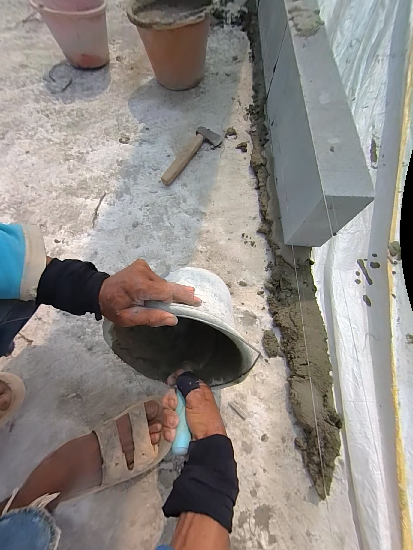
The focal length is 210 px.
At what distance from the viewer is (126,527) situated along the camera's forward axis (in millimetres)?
394

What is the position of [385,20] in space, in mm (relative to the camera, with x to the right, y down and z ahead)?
(942, -1342, 1125)

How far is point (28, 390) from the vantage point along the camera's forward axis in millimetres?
470

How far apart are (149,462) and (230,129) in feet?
3.153

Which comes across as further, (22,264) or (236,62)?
(236,62)

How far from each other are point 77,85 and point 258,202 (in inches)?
32.97

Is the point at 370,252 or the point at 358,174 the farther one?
the point at 370,252

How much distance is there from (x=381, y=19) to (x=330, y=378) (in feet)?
5.974

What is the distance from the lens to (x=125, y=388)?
0.474 meters

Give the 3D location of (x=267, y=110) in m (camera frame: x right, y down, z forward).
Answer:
(0.214, -0.574, 0.744)

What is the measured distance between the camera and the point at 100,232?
60.7cm

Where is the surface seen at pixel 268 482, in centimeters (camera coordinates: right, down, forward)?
(12.1, 40.3, 41.6)

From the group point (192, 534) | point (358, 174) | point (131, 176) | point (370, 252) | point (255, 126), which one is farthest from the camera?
point (370, 252)

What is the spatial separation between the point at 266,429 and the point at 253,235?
18.52 inches

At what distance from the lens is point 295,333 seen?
487 millimetres

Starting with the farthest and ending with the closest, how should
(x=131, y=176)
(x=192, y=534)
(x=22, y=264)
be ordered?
(x=131, y=176) > (x=22, y=264) > (x=192, y=534)

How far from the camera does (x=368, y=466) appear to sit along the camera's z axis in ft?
1.789

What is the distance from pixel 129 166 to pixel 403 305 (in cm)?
98.0

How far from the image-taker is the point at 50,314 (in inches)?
20.59

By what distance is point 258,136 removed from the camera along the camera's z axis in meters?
0.741

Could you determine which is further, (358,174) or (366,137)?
(366,137)

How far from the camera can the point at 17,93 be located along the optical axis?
79.6cm

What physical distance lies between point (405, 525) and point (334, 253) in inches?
29.43
